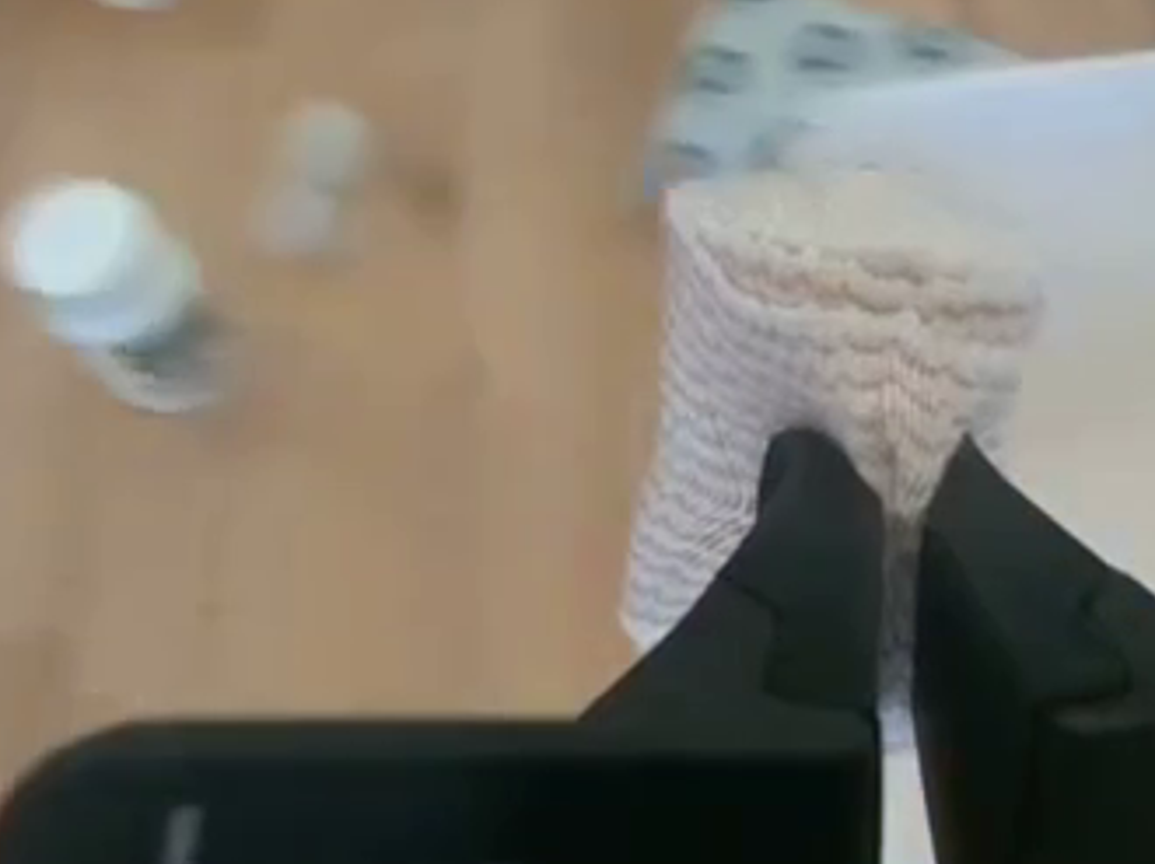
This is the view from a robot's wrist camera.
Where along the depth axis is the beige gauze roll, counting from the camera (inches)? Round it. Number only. 4
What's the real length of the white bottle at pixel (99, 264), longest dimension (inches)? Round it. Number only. 4
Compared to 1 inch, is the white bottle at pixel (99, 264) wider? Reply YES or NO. YES
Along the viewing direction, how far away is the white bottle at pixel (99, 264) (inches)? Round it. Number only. 14
